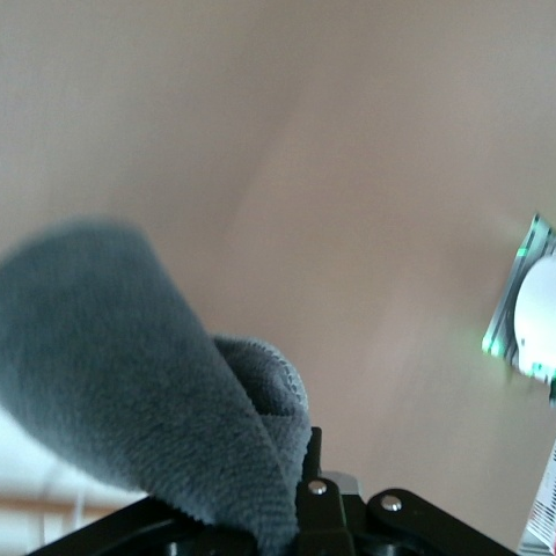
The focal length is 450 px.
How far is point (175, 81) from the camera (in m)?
0.33
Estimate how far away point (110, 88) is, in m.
0.31
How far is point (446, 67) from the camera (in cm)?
47.4
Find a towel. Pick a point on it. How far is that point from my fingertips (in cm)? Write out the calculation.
Where the fingertips would meet: at (297, 452), depth ≈ 16.4 cm
Towel: at (124, 371), depth ≈ 12.3 cm
Ahead = object depth − fingertip depth = 12.3 − 16.4 = -4.1 cm
Right of the fingertips ≈ -4.5 cm
Down from the fingertips ≈ -3.8 cm
Straight-line distance = √(ahead² + right² + down²) = √((-4.1)² + (-4.5)² + (-3.8)²) = 7.2 cm
